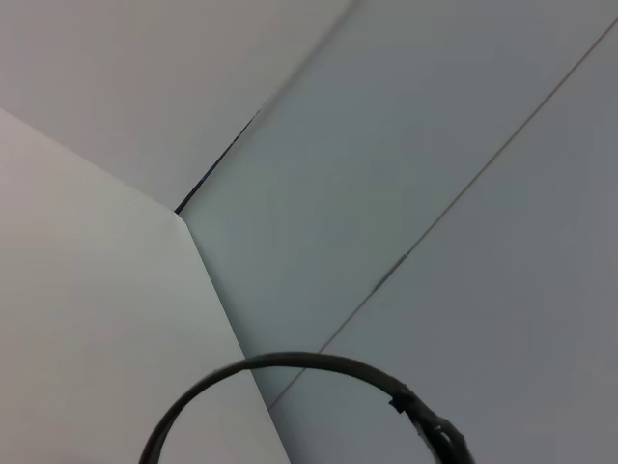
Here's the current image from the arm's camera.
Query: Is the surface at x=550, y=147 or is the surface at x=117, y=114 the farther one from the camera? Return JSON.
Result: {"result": "surface at x=117, y=114"}
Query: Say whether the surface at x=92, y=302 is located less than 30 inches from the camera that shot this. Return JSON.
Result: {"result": true}
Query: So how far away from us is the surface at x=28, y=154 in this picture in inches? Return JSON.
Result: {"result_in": 25.4}
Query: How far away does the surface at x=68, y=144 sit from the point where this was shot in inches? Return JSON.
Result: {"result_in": 29.2}
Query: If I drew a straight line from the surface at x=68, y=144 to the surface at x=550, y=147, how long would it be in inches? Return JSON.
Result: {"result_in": 22.3}
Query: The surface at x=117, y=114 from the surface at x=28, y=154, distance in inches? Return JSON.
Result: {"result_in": 5.3}
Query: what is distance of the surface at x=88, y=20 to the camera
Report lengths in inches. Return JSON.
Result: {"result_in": 26.8}
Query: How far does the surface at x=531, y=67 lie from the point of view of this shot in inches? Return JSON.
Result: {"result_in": 21.1}
